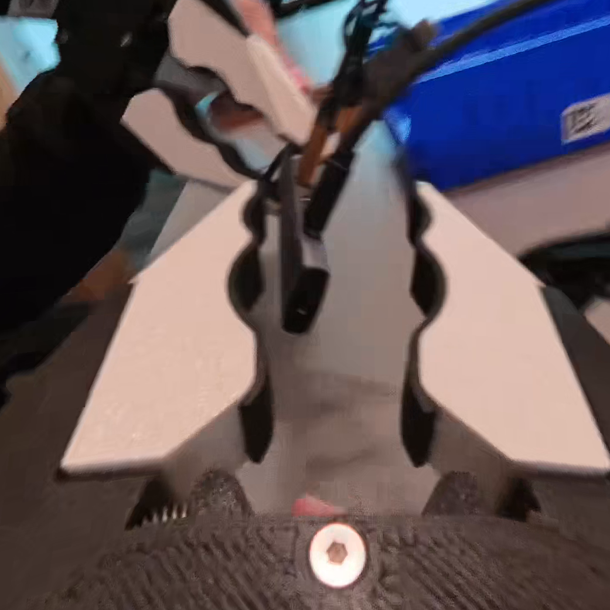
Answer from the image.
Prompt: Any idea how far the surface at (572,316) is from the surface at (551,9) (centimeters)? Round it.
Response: ~54 cm

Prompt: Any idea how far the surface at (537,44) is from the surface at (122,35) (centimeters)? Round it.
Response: ~27 cm

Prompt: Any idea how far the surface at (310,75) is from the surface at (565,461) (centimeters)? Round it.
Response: ~83 cm

